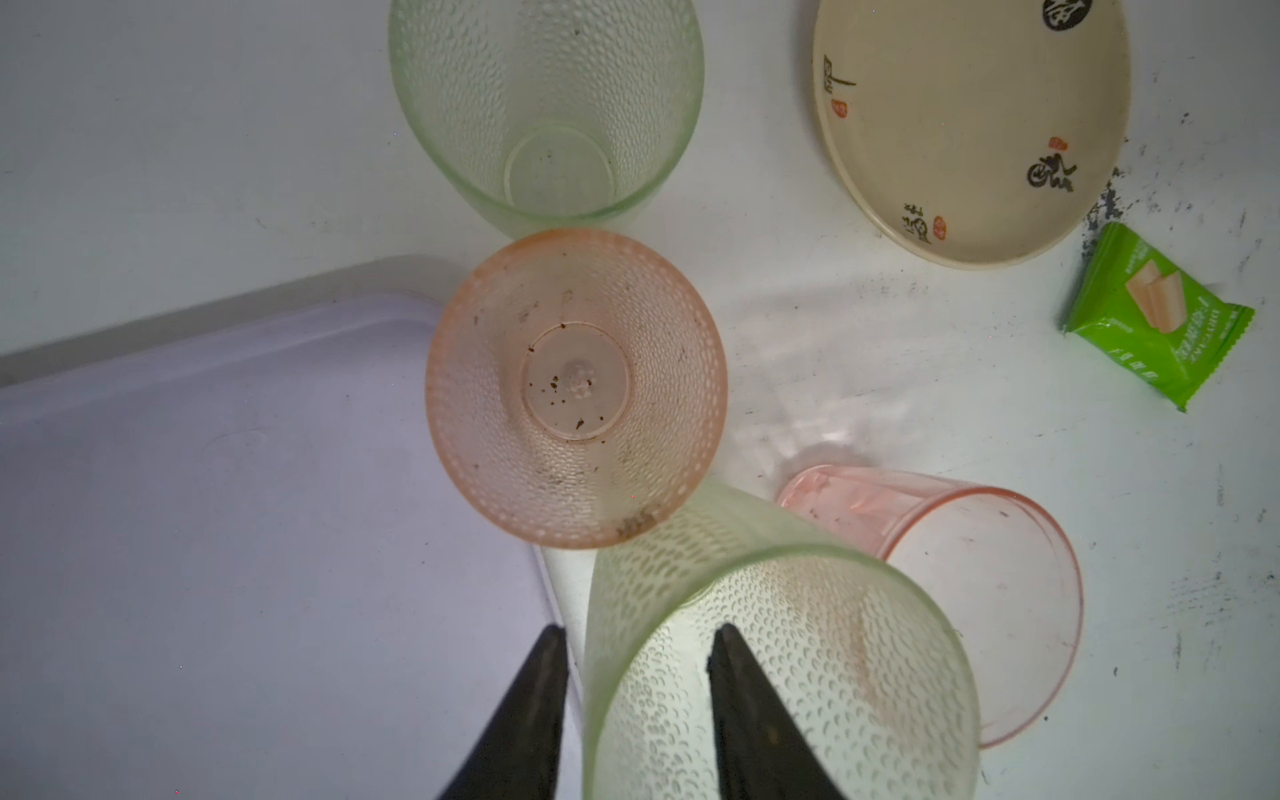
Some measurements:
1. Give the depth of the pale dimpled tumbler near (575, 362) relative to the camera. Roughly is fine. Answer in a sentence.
The picture puts the pale dimpled tumbler near (575, 362) at a depth of 0.19 m.
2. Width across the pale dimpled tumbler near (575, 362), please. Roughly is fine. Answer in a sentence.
Edge to edge, the pale dimpled tumbler near (575, 362) spans 0.07 m.
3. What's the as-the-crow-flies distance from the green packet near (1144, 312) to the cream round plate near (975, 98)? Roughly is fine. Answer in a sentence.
distance from the green packet near (1144, 312) to the cream round plate near (975, 98) is roughly 0.12 m
